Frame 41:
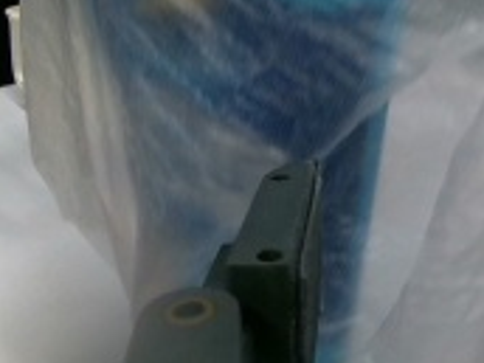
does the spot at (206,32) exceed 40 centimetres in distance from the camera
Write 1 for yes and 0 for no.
0
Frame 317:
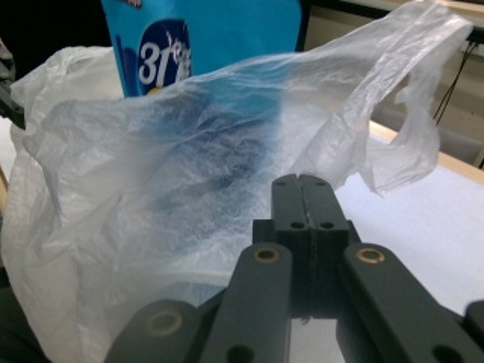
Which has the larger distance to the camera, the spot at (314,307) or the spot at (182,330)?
spot at (314,307)
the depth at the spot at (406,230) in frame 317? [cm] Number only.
37.1
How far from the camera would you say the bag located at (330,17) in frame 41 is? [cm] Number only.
16.4
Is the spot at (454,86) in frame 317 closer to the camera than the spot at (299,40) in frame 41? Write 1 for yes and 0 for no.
0
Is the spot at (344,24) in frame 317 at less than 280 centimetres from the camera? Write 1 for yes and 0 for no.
1
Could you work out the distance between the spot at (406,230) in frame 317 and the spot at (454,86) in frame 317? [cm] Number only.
131.5
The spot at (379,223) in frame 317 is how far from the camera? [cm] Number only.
38.2
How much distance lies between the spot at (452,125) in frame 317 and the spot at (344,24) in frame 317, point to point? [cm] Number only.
73.3
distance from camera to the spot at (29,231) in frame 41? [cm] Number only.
45.1
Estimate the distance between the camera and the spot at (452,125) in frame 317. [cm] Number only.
143.3
